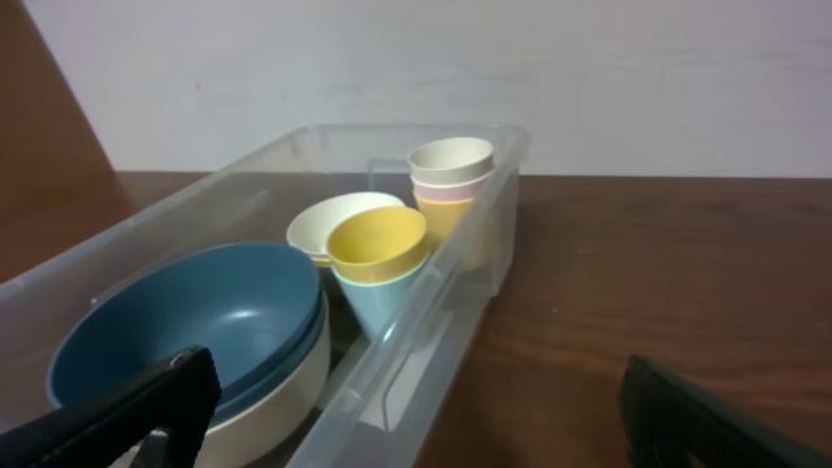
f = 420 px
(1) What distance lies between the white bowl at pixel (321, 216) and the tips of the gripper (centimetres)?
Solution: roughly 35.8 centimetres
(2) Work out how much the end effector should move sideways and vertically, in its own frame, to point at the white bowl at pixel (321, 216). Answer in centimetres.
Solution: left: 9.6 centimetres / down: 9.5 centimetres
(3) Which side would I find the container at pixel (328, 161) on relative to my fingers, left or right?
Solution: left
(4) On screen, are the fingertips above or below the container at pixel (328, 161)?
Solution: below
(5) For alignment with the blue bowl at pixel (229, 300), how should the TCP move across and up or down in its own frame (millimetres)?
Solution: left: 155 millimetres / down: 128 millimetres
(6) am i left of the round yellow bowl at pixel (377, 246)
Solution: no
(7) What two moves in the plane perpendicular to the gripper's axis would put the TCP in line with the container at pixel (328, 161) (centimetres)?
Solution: left: 10.3 centimetres / down: 6.1 centimetres
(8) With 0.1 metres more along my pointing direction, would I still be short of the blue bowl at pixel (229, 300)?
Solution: yes
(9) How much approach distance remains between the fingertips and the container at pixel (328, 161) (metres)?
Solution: roughly 0.420 metres
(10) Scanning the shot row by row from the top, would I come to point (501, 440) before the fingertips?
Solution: no
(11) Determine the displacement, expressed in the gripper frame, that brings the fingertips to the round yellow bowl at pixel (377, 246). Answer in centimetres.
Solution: left: 2.8 centimetres / down: 7.3 centimetres / forward: 21.9 centimetres
